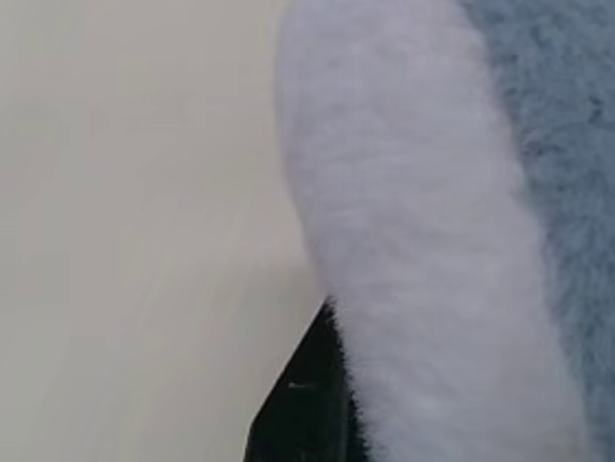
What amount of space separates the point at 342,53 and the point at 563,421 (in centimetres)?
3.2

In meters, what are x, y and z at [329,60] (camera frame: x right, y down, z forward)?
(0.002, -0.014, 0.068)

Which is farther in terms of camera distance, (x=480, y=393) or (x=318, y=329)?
(x=318, y=329)

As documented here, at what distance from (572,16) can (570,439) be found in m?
0.031

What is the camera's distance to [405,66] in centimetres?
6.4

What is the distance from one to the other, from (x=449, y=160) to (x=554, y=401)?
0.018 m

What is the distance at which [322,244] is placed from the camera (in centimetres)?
6.7

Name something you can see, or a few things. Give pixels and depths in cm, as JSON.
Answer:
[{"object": "plush charm", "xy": [491, 272], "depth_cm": 5.9}]

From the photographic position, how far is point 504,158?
60 millimetres

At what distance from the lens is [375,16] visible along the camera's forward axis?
0.219 feet

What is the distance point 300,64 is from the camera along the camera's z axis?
0.231ft

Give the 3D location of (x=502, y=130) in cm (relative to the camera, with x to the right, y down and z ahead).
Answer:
(1.4, -0.7, 6.1)

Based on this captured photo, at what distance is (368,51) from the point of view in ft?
0.217

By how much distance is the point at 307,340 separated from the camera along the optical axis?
78mm

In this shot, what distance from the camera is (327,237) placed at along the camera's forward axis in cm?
6.6
